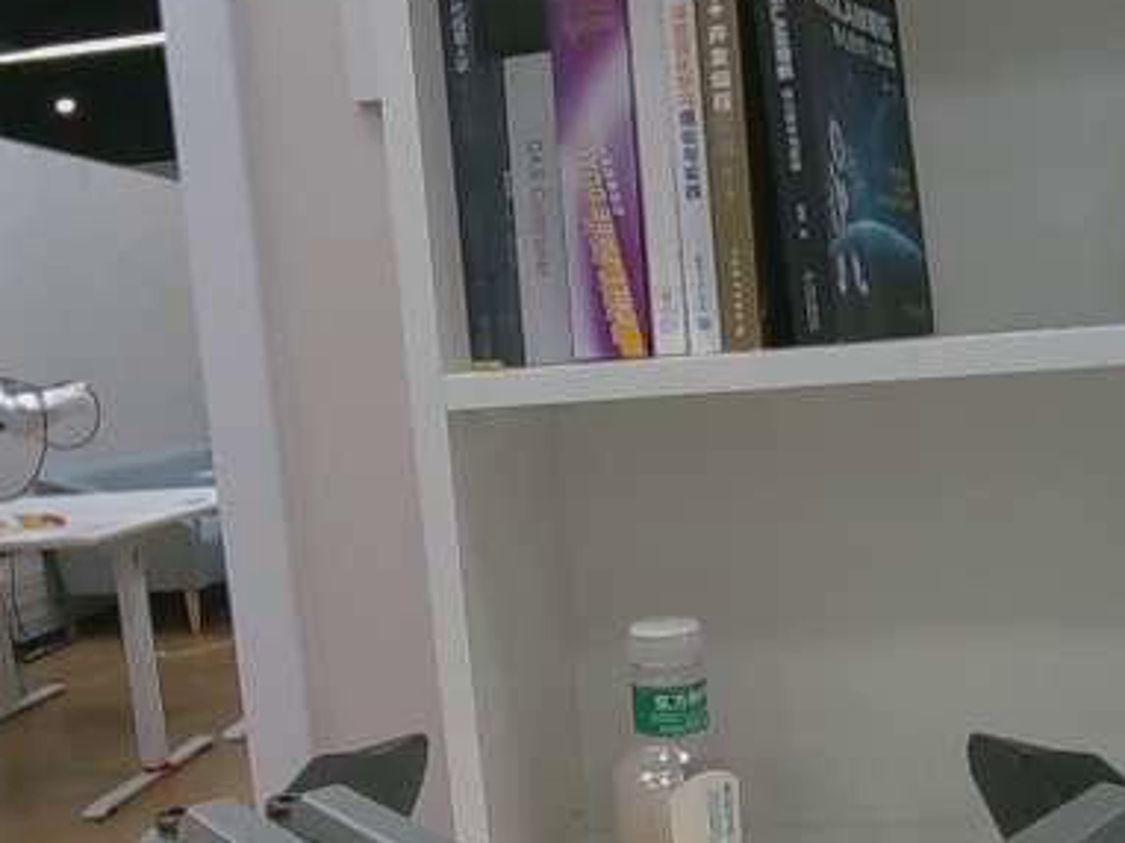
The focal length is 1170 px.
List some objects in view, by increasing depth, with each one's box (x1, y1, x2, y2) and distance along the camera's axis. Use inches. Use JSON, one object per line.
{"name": "book", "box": [504, 53, 571, 365], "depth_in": 24.5}
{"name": "grey sofa", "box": [38, 445, 227, 631], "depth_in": 199.7}

